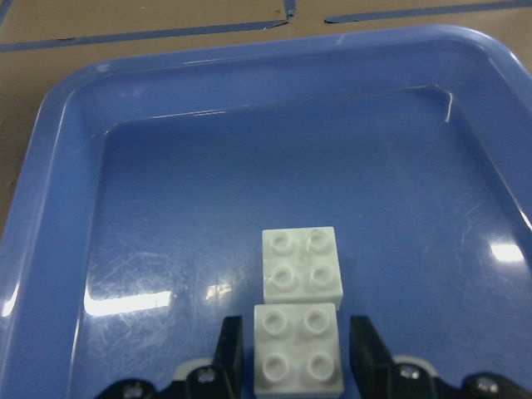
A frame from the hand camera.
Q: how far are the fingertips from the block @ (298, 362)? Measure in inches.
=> 0.7
